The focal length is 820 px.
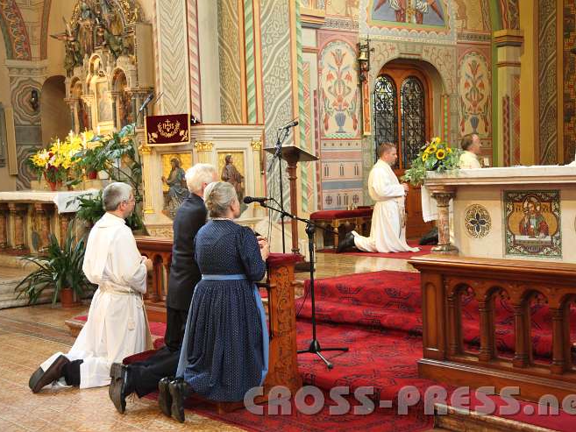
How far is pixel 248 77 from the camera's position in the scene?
10794 millimetres

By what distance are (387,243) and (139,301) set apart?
5.39 m

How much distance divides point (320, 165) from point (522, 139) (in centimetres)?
435

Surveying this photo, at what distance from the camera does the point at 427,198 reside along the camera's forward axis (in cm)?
927

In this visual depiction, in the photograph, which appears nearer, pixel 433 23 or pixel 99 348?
pixel 99 348

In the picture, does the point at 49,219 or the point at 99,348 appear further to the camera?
the point at 49,219

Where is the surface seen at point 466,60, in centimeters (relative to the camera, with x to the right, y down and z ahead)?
(312, -272, 1432)

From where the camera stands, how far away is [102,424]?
526cm

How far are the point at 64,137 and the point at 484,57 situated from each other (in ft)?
25.6

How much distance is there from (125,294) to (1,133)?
959 cm

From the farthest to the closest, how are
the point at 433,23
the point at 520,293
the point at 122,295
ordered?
the point at 433,23, the point at 122,295, the point at 520,293

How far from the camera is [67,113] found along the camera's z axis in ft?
51.1

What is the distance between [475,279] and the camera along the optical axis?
16.4 feet

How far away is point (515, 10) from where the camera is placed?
1451cm

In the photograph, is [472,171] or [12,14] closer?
[472,171]

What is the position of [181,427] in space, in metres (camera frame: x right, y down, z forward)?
(-0.66, 1.32, 5.13)

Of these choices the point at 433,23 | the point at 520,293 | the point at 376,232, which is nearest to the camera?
the point at 520,293

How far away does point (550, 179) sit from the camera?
7.36 meters

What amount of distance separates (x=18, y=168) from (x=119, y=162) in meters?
3.79

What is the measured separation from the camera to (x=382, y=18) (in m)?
13.2

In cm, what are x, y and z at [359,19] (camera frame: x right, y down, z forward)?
(113, -309, 1289)

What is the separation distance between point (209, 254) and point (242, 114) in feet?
19.5

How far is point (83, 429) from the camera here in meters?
5.17
